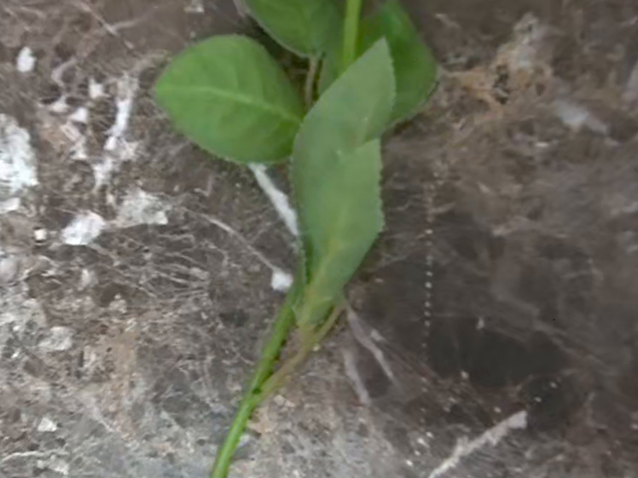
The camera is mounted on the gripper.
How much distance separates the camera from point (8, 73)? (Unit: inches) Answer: Roughly 8.6 in
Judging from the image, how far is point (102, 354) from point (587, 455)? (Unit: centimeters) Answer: Roughly 16.1 cm
